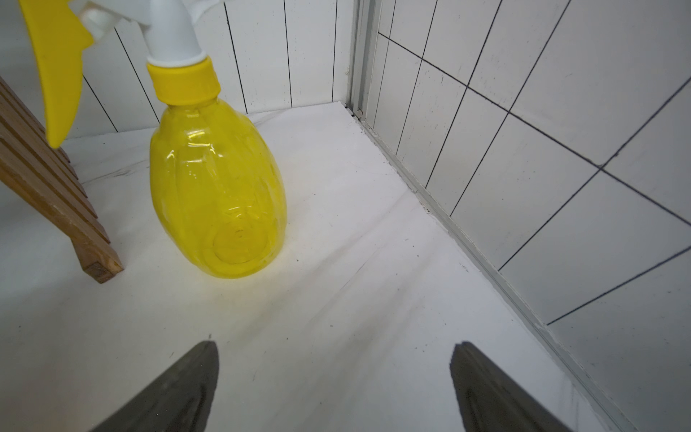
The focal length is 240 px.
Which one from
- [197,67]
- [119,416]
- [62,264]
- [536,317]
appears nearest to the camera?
[119,416]

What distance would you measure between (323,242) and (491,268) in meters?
0.188

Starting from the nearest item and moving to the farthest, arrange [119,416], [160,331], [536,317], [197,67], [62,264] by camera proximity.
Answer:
[119,416], [197,67], [160,331], [62,264], [536,317]

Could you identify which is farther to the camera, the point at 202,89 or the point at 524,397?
the point at 202,89

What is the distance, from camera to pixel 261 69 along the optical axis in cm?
37.1

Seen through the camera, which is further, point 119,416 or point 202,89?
point 202,89

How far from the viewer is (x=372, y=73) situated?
0.394 m

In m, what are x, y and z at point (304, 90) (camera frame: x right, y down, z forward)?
(-0.072, -0.204, 0.419)

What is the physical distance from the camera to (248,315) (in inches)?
7.16

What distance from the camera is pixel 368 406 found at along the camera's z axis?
0.505 ft

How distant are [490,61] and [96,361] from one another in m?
0.391

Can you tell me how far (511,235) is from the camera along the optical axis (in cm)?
25.8

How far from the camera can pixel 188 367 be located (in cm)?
7.5

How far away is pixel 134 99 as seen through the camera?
0.327m

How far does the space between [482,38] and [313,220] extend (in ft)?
0.767

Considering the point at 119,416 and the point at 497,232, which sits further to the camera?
the point at 497,232

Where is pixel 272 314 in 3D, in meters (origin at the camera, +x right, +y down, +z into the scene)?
(-0.056, 0.071, 0.184)

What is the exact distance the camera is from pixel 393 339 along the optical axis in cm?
18.1

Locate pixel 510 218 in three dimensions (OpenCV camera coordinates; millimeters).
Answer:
(168, 3, 256)

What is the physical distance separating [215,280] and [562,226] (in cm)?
30.0

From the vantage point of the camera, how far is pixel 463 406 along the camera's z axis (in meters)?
0.089
